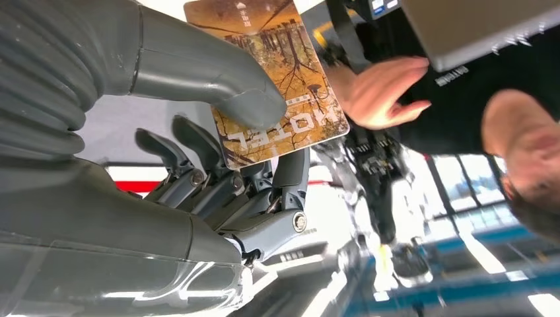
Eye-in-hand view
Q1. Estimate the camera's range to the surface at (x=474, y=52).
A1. Roughly 16.5 cm.

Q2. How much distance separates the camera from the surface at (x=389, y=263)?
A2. 179.7 cm from the camera.

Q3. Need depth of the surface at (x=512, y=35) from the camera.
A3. The camera is 15.4 cm from the surface at (x=512, y=35).

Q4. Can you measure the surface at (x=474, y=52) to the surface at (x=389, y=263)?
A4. Close to 187.3 cm.

